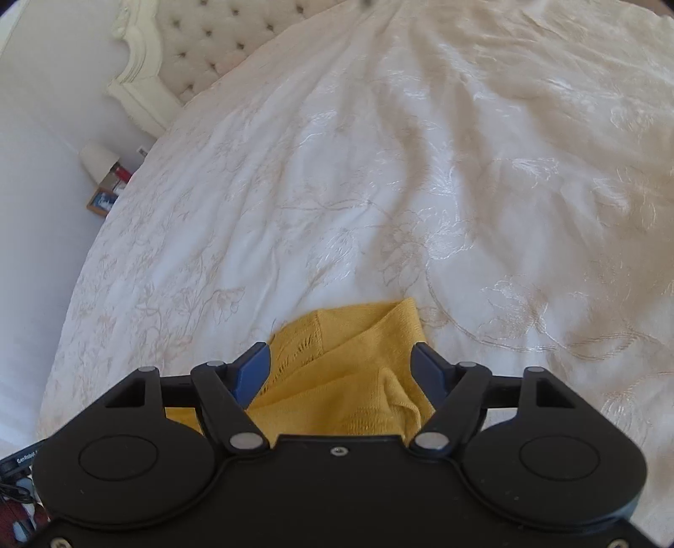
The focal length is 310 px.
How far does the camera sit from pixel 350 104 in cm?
41.1

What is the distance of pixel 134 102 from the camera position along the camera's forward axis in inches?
43.79

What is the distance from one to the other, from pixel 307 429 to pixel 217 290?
19.9 cm

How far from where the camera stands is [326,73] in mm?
522

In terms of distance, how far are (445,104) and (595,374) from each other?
303 millimetres

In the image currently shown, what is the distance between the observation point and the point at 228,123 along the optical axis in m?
0.63

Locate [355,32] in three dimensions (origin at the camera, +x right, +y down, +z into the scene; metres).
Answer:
(0.031, -0.599, 0.586)

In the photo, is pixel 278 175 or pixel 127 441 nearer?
pixel 127 441

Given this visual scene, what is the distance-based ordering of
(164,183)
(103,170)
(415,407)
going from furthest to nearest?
(103,170) → (164,183) → (415,407)

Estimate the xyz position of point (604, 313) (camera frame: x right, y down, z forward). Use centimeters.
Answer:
(15.0, 1.9, 13.3)

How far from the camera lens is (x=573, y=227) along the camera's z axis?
0.543 ft

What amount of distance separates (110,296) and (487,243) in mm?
664

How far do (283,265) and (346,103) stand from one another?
0.29 meters

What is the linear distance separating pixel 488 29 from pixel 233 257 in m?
0.52

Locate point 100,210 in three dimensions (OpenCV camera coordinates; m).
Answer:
(-1.354, -0.389, 1.341)

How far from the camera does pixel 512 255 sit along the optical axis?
18.5cm

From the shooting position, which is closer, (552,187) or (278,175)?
(552,187)

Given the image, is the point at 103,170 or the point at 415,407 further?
the point at 103,170

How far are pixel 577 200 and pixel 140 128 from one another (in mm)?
1761

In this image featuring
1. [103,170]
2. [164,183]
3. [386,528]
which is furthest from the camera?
[103,170]

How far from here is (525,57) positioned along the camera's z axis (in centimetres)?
27.3

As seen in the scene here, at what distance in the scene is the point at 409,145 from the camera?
0.29 meters

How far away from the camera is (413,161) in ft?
0.90
